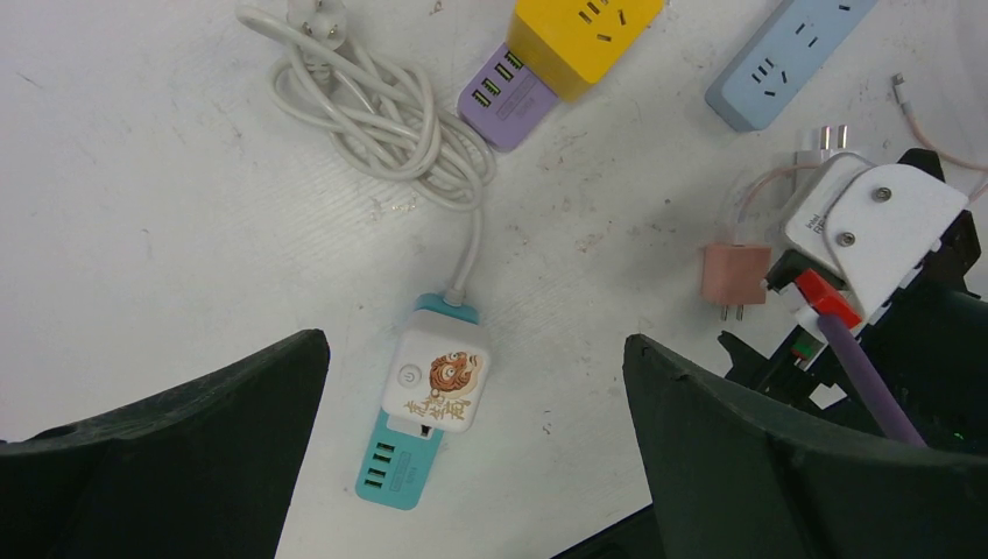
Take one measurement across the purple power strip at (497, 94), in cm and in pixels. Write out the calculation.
Physical size ≈ 4.9 cm
Edge pixels: (476, 74), (533, 128)
Apparent size = sqrt((533 - 476)^2 + (128 - 74)^2) = 79 px
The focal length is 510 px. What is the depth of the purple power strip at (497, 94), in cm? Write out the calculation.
Depth = focal length * physical size / apparent size = 510 * 4.9 / 79 = 31.6 cm
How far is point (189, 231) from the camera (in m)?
0.356
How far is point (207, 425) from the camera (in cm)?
8.8
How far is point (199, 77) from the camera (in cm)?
33.6
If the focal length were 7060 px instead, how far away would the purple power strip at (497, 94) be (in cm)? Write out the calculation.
Depth = focal length * physical size / apparent size = 7060 * 4.9 / 79 = 437.9 cm
